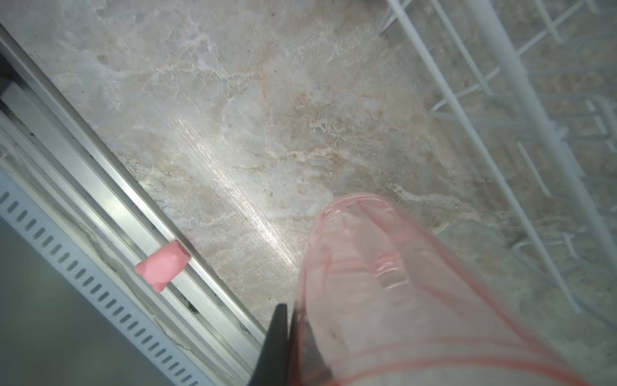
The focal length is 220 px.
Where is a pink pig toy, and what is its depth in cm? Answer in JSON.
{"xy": [163, 265], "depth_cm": 20.0}
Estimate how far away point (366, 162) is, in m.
0.20
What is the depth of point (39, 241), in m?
0.22
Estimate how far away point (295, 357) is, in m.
0.07
